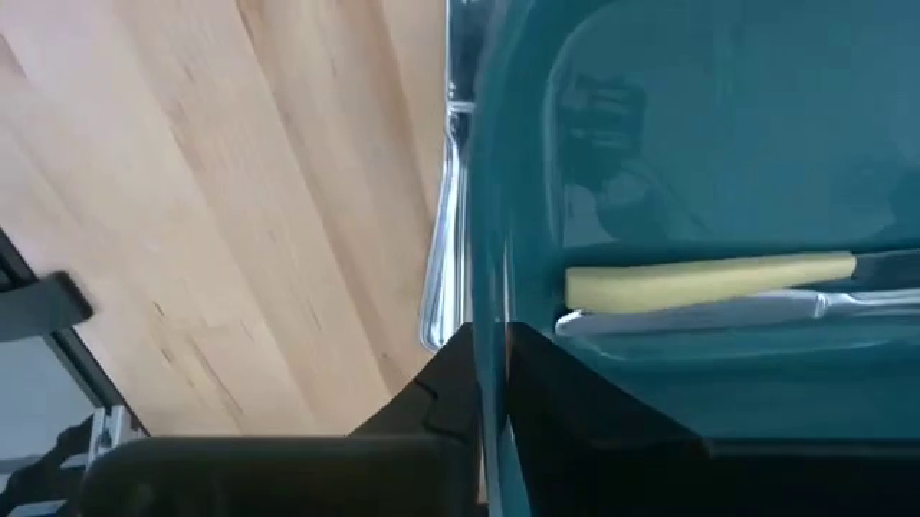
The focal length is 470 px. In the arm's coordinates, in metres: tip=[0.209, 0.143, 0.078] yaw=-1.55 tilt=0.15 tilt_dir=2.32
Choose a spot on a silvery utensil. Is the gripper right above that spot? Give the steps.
Silvery utensil: at (437, 229)
Spot straight below the gripper: (506, 225)
Gap right in the picture ≈ -0.028 m
Gap up in the picture ≈ -0.007 m
Picture right, in the arm's axes = (cos(yaw), sin(yaw)) = (cos(-1.55), sin(-1.55)) = (0.021, -1.000)
Picture up, in the arm's axes = (-sin(yaw), cos(yaw)) = (1.000, 0.021)
Move = gap right · picture right + gap up · picture up = -0.028 · (0.021, -1.000) + (-0.007) · (1.000, 0.021) = (-0.008, 0.028) m
Goal = tip + move = (0.209, 0.143) + (-0.008, 0.028) = (0.201, 0.171) m
Distance to move = √((-0.008)² + 0.028²) = 0.029 m
Lined up (within 0.02 m)? 0.029 ≥ 0.02, so no
